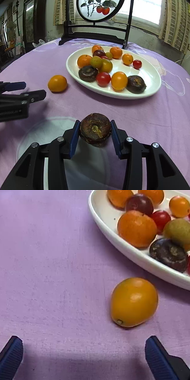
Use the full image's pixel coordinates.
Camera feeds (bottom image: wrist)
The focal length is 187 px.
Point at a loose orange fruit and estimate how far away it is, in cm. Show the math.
Position in the image: (134, 301)
Edge pixels: (134, 277), (134, 327)
Span in the image = 327 - 277 = 50 px
Physical span ≈ 3.8 cm
Depth = focal length × physical span / span in the image = 187 × 3.8 / 50 = 14.2 cm
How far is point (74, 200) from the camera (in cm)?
26.5
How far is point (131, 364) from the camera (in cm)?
12.8
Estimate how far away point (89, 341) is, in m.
0.137
